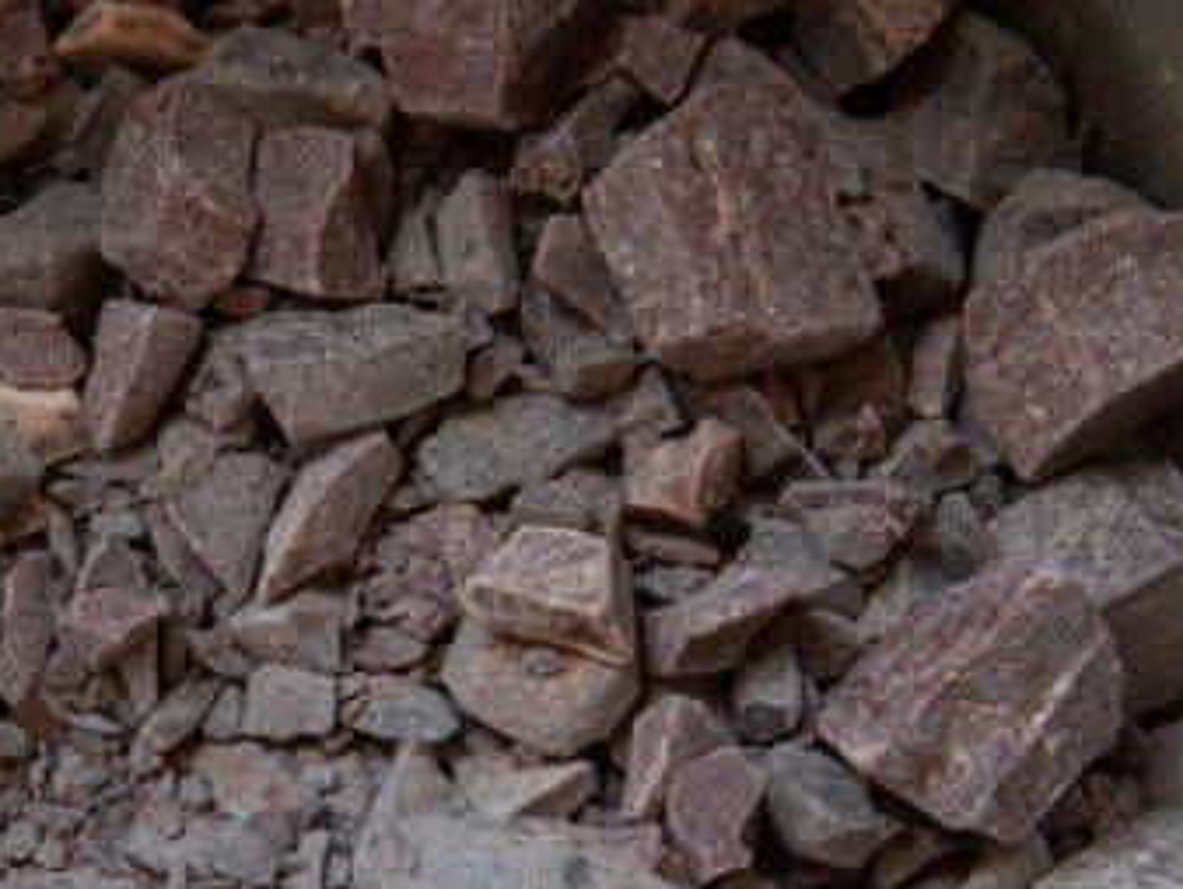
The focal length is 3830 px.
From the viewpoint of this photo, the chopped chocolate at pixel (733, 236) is eleven inches away.
